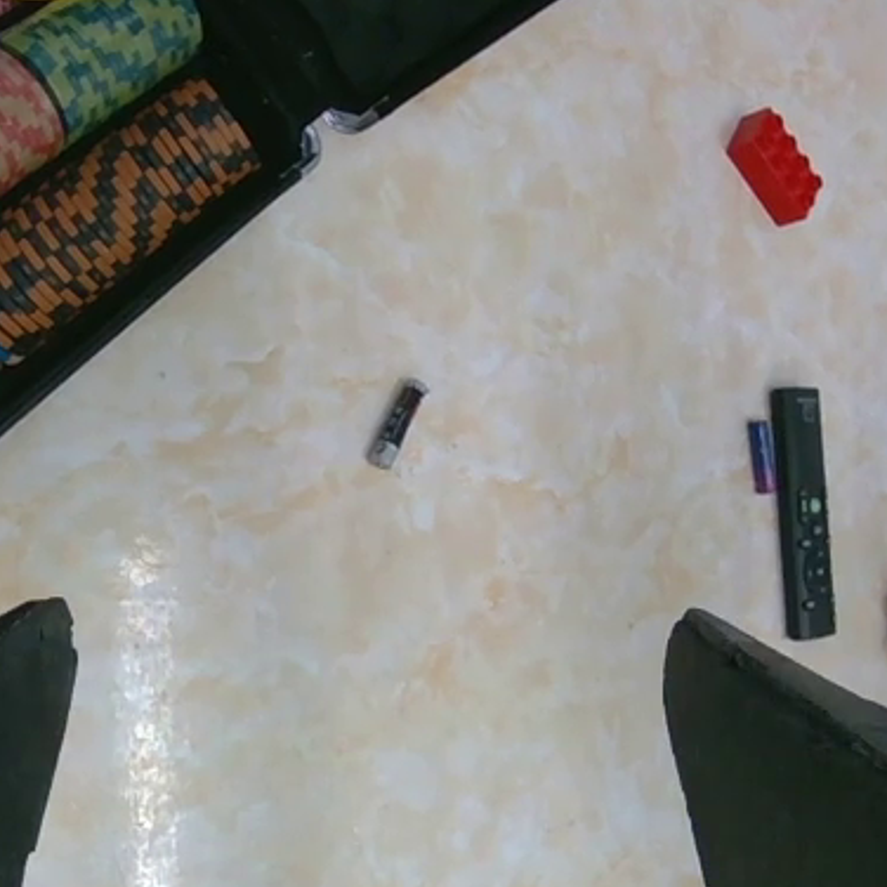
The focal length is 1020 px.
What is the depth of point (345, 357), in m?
0.44
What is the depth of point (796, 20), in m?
0.66
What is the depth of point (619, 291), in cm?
54.2
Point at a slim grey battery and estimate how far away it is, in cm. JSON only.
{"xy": [406, 402], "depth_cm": 44.9}
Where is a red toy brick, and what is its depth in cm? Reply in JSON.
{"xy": [763, 149], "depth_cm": 59.7}
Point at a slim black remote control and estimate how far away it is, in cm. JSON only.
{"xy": [796, 402], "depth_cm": 61.0}
